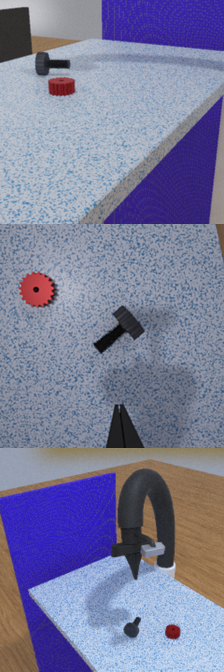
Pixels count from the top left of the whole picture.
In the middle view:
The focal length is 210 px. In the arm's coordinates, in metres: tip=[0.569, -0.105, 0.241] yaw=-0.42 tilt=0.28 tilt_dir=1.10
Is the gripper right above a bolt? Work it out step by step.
Bolt: pixel (120, 329)
Going straight down, the gripper lands at: (106, 347)
Error right in the picture: about 0.017 m
Error up in the picture: about 0.030 m
Picture right, in the arm's axes = (cos(yaw), sin(yaw)) = (cos(-0.42), sin(-0.42)) = (0.913, -0.408)
Picture up, in the arm's axes = (-sin(yaw), cos(yaw)) = (0.408, 0.913)
Move = error right * picture right + error up * picture up = 0.017 * (0.913, -0.408) + 0.030 * (0.408, 0.913) = (0.028, 0.020) m
Goal = tip + move = (0.569, -0.105) + (0.028, 0.020) = (0.597, -0.085) m
Distance to move = sqrt(0.028^2 + 0.020^2) = 0.034 m
Lined up (within 0.02 m)? 0.034 >= 0.02, so no
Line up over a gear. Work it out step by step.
Gear: pixel (32, 289)
Going straight down, the gripper lands at: (106, 347)
Error right in the picture: about -0.100 m
Error up in the picture: about 0.086 m
Picture right, in the arm's axes = (cos(yaw), sin(yaw)) = (cos(-0.42), sin(-0.42)) = (0.913, -0.408)
Picture up, in the arm's axes = (-sin(yaw), cos(yaw)) = (0.408, 0.913)
Move = error right * picture right + error up * picture up = -0.100 * (0.913, -0.408) + 0.086 * (0.408, 0.913) = (-0.056, 0.119) m
Goal = tip + move = (0.569, -0.105) + (-0.056, 0.119) = (0.513, 0.014) m
Distance to move = sqrt((-0.056)^2 + 0.119^2) = 0.132 m
Lined up before the move (within 0.02 m)? 0.132 >= 0.02, so no
